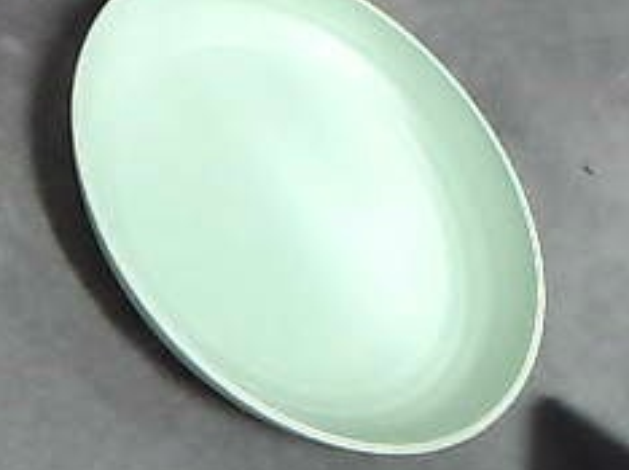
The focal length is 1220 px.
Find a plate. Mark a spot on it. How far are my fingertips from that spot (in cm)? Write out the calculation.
Where the fingertips would meet: pixel (231, 436), depth: about 12.3 cm
Plate: pixel (313, 210), depth: about 46.1 cm
Ahead = object depth - fingertip depth = 46.1 - 12.3 = 33.8 cm
Right of the fingertips: about 3.4 cm
Down from the fingertips: about -0.4 cm
Straight-line distance = sqrt(ahead^2 + right^2 + down^2) = sqrt(33.8^2 + 3.4^2 + (-0.4)^2) = 34.0 cm
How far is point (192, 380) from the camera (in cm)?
39.6
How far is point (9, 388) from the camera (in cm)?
36.0
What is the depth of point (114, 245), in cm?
37.7
